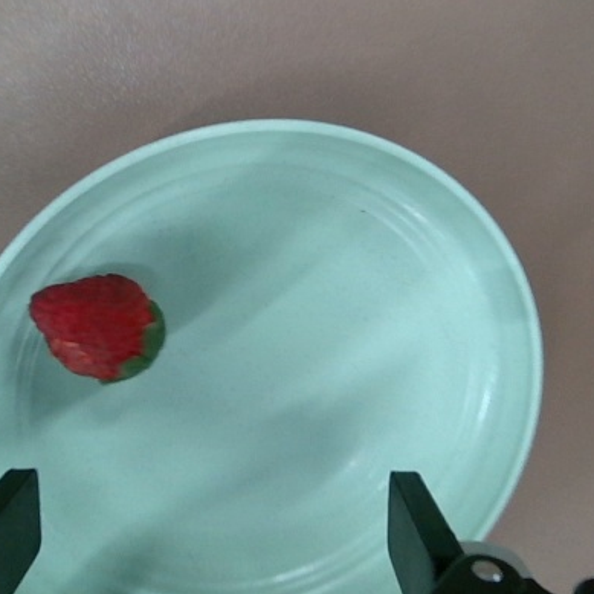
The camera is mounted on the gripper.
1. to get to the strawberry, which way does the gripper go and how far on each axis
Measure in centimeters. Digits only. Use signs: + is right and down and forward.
[-3.4, -4.2, 1.1]
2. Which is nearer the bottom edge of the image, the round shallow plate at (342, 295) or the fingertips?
the fingertips
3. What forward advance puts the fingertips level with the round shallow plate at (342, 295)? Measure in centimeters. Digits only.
5.2
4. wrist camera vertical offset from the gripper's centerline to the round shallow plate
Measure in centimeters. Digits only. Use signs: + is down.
-4.5
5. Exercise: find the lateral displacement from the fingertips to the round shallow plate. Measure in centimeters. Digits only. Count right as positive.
4.2
